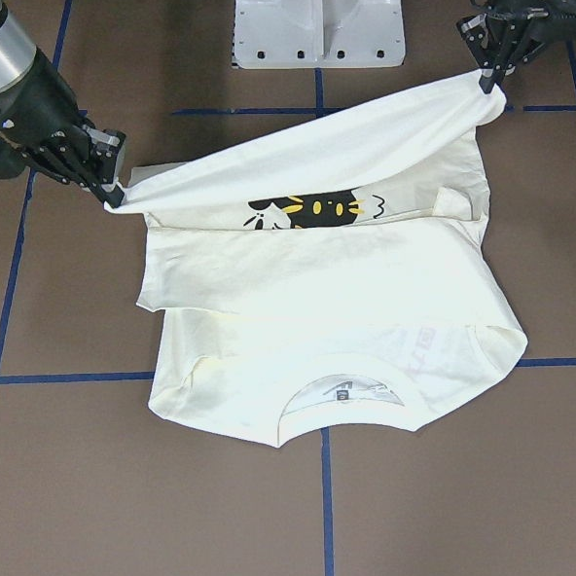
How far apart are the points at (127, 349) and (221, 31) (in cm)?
52.8
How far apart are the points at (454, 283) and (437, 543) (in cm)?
31.3
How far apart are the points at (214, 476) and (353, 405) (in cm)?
18.1
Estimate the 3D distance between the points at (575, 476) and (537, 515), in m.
0.07
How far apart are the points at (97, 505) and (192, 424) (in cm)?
13.3
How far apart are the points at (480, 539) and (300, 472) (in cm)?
21.8
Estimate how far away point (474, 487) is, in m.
0.78
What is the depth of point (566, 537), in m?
0.76
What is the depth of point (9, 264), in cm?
87.5
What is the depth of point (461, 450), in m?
0.80
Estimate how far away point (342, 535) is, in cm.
75.3
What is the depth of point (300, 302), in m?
0.86
